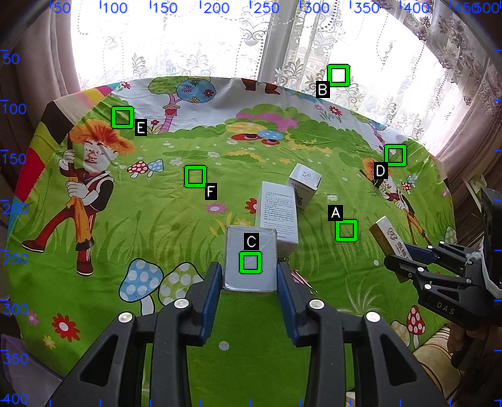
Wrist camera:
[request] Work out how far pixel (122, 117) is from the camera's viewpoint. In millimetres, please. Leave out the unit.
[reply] 295
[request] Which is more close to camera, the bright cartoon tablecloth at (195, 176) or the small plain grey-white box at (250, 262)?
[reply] small plain grey-white box
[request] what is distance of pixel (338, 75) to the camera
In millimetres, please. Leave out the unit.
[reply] 424
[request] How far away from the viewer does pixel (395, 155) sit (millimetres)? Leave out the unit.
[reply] 426
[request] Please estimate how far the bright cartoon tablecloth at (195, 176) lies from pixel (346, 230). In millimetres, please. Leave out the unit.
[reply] 236
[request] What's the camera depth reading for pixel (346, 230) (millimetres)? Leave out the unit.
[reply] 259
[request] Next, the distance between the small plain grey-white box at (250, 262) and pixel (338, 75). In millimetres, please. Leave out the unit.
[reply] 618
